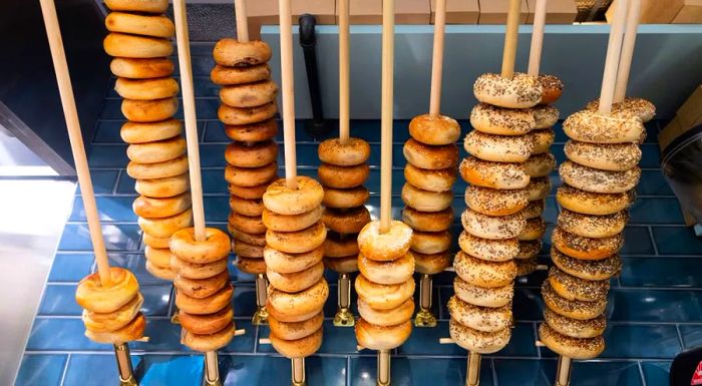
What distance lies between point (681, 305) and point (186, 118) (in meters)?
1.03

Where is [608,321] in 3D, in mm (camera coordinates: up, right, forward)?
(-251, 504, 1418)

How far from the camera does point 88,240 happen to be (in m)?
1.56

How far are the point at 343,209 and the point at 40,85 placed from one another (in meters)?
0.71

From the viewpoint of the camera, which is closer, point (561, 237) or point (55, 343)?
point (561, 237)

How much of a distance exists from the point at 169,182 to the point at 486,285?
56 cm

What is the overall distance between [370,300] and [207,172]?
67cm

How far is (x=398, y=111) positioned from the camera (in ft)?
5.64

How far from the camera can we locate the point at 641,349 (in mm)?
1377

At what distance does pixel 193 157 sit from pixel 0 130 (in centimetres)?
63

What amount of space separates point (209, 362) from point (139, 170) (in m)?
0.37

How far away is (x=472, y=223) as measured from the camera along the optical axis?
3.69ft

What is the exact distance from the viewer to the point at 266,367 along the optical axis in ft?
4.49

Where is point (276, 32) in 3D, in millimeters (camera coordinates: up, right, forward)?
(343, -160, 1550)

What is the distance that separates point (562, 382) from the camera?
131cm

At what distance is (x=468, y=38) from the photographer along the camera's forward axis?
1.55 metres

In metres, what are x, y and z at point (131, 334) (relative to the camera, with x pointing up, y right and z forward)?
(-0.24, -0.37, 1.23)

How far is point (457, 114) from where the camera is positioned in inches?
67.4

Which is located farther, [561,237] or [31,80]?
[31,80]

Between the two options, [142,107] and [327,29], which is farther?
[327,29]

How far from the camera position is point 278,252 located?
1.14 metres
